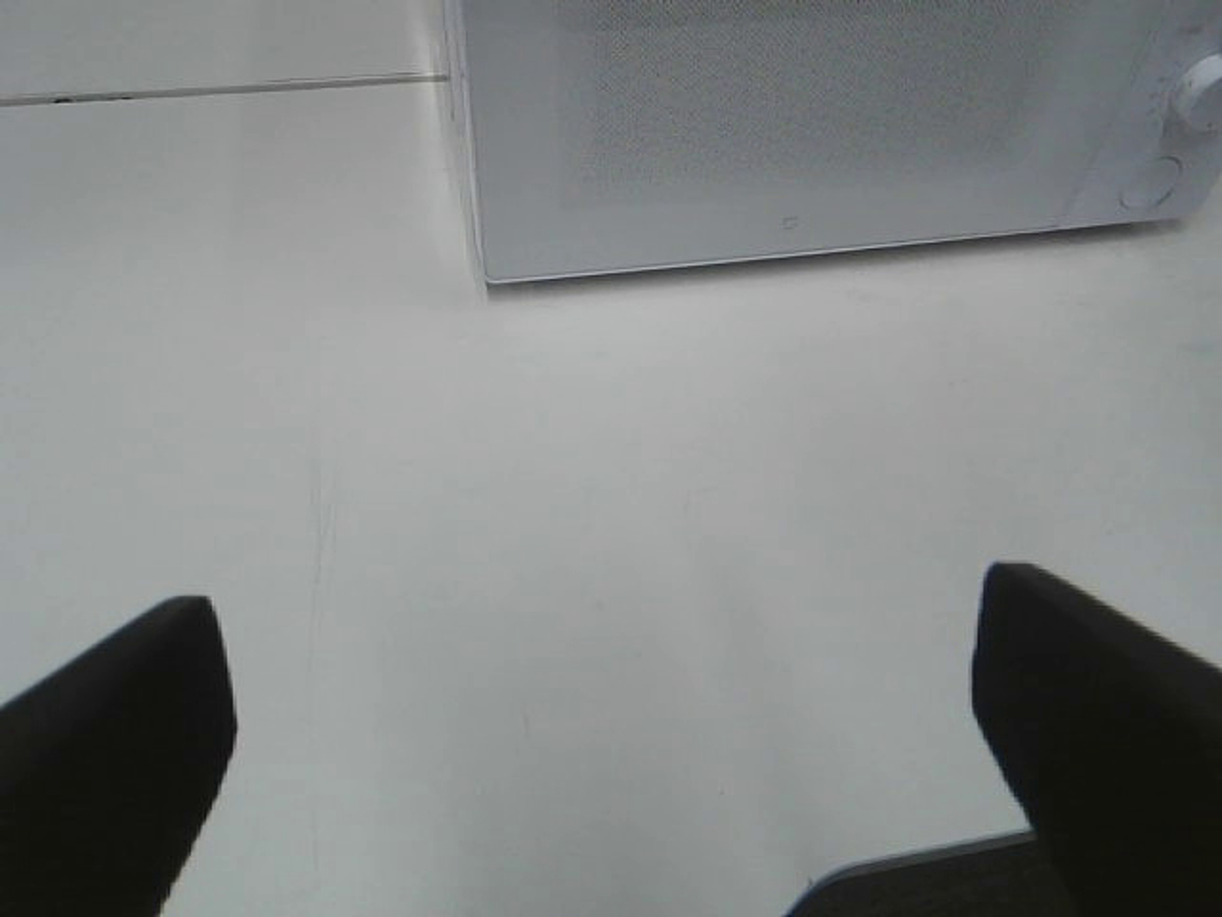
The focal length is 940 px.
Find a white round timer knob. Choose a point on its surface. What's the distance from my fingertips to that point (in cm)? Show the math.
Where the fingertips would meet: pixel (607, 664), depth ~ 12.1 cm
White round timer knob: pixel (1198, 94), depth ~ 50.6 cm
Ahead = object depth - fingertip depth = 50.6 - 12.1 = 38.5 cm
Right of the fingertips ~ 31.5 cm
Down from the fingertips ~ -20.4 cm
Distance = sqrt(ahead**2 + right**2 + down**2) = sqrt(38.5**2 + 31.5**2 + (-20.4)**2) = 53.8 cm
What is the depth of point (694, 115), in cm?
47.2
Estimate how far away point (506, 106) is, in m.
0.443
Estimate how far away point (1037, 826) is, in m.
0.109
